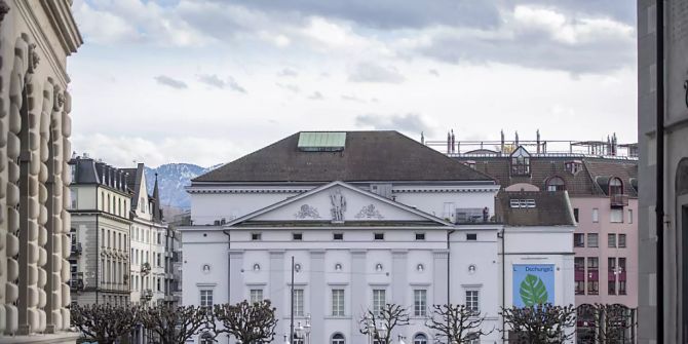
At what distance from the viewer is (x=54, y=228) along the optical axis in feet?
103

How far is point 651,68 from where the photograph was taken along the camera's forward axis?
1866 centimetres

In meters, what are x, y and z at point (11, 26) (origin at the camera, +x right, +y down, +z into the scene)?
(-4.38, -1.92, 22.44)

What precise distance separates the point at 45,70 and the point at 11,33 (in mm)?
6458

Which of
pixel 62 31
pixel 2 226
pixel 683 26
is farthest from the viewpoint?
pixel 62 31

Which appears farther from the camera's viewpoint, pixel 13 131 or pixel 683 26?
pixel 13 131

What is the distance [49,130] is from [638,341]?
14591 millimetres

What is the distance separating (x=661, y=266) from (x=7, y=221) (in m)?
10.2

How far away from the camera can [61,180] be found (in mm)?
32156

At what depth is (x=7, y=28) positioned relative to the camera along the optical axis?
21906 mm

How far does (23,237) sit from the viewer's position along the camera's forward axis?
86.9 feet

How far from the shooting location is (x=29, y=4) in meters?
24.7

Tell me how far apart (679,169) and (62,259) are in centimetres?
1715

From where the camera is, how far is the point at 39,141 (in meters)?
27.4

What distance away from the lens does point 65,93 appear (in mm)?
33250

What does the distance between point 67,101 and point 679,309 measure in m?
17.9

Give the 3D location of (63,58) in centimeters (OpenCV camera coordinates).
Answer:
(-533, -216, 3228)

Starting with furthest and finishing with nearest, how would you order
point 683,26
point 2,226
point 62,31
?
point 62,31
point 2,226
point 683,26

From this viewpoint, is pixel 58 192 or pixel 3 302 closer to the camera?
pixel 3 302

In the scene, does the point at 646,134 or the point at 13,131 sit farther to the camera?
the point at 13,131

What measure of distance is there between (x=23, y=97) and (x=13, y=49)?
3.06 m

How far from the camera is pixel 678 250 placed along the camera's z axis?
59.0 ft

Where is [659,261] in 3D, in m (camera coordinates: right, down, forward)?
(3.26, 0.92, 17.55)
